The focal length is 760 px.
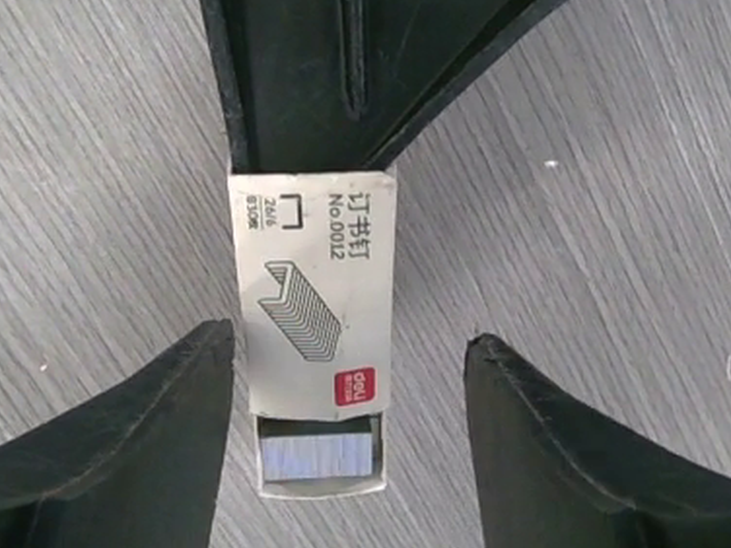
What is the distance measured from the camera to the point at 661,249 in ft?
0.786

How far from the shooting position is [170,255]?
0.211 meters

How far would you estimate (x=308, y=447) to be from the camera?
0.164 m

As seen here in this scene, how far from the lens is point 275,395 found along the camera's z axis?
156 mm

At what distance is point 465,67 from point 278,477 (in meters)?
0.095

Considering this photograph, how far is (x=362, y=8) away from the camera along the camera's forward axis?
120 millimetres

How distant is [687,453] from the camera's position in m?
0.257

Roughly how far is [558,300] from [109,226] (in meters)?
0.134

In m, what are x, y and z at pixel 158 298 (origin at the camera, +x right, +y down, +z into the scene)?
(-0.058, 0.007, 0.213)

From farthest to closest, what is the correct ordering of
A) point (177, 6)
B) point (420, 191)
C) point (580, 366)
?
point (580, 366)
point (420, 191)
point (177, 6)

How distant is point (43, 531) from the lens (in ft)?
0.201

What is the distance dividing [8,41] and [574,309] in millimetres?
178

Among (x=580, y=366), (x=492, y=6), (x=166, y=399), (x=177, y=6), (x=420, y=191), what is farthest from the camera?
(x=580, y=366)

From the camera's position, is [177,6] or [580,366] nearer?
[177,6]

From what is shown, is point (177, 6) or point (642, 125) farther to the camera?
point (642, 125)

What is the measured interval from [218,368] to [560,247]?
132 mm

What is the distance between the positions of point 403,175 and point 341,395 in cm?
8.2

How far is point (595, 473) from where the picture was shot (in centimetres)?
7.8

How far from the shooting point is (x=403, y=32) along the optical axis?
12.5 cm

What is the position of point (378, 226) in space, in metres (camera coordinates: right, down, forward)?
(0.002, -0.009, 0.143)

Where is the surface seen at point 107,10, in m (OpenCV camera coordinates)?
(-0.067, -0.068, 0.194)

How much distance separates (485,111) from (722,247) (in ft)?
0.302

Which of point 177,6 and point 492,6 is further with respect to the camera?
point 177,6
